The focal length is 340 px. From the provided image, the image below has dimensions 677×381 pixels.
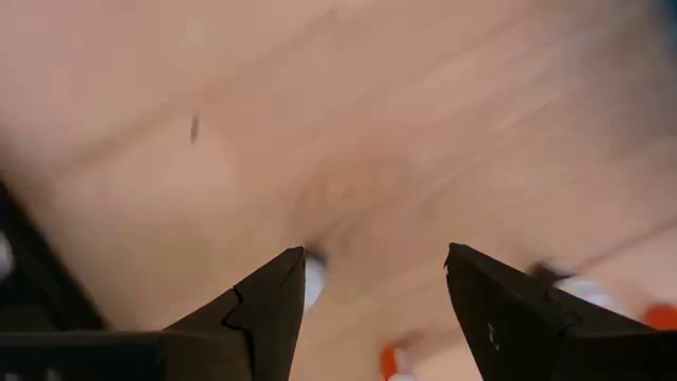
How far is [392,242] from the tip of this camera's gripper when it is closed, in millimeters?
90

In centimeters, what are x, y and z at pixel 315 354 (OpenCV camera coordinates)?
(-1.6, 9.7, 20.6)

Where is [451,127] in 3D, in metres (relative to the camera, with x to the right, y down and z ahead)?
(0.060, -0.036, 0.186)

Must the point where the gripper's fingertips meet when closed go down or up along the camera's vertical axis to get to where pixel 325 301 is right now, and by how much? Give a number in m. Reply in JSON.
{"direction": "down", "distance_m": 0.044}

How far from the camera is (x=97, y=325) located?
196 millimetres

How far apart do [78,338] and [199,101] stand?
16.6 cm

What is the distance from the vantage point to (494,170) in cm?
19.1

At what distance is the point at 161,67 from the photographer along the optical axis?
177mm

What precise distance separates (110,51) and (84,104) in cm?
3.1

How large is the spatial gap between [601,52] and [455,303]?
0.17 meters

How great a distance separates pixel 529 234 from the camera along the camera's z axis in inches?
7.80

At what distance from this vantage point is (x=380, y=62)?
180mm

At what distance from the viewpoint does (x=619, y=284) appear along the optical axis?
20.5 cm

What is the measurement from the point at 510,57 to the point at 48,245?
0.27 m

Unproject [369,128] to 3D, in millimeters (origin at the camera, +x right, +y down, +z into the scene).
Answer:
(15, -35, 185)

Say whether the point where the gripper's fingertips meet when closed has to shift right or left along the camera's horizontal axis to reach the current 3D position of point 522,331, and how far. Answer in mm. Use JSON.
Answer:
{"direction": "right", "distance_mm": 26}

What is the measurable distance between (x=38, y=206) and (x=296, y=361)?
0.17 meters

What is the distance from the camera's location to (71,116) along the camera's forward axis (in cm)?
17.9

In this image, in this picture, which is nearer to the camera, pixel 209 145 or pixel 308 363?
pixel 209 145

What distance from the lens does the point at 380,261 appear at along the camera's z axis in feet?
0.65

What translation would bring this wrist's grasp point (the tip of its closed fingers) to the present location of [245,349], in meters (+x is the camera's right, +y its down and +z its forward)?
(-0.026, 0.008, -0.051)

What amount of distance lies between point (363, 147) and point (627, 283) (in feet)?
0.59

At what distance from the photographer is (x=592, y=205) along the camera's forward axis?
19.6 centimetres
